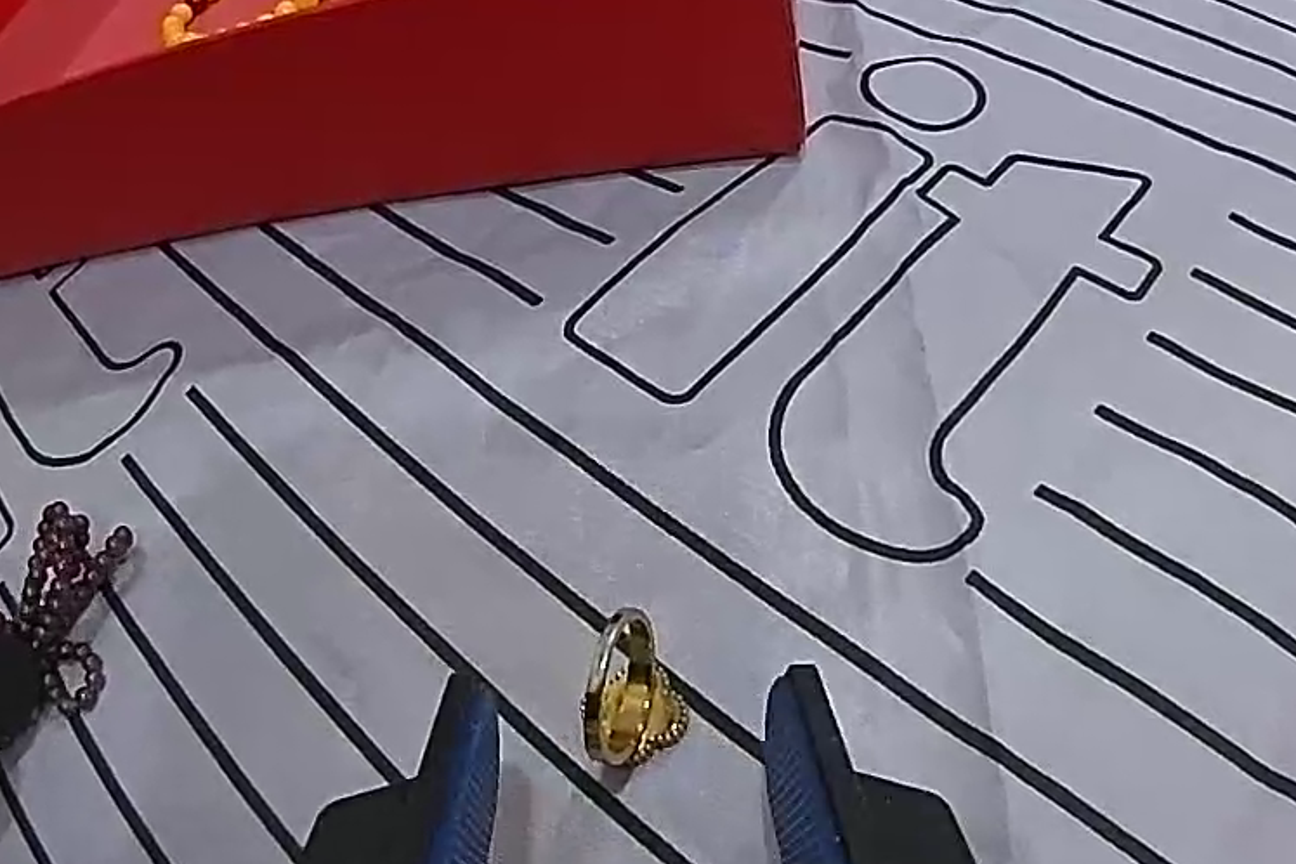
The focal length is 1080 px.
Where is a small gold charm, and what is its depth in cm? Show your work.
Pixel: (635, 713)
Opposite edges: (600, 642), (649, 759)
Apparent size = sqrt((649 - 600)**2 + (759 - 642)**2) = 127 px
Physical size ~ 1.8 cm
Distance from the camera = focal length * physical size / apparent size = 1080 * 1.8 / 127 = 15.3 cm
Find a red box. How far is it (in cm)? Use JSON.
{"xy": [37, 134], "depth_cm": 20.6}
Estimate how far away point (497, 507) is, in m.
0.172
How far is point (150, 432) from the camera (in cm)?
19.9
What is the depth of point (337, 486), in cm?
18.1
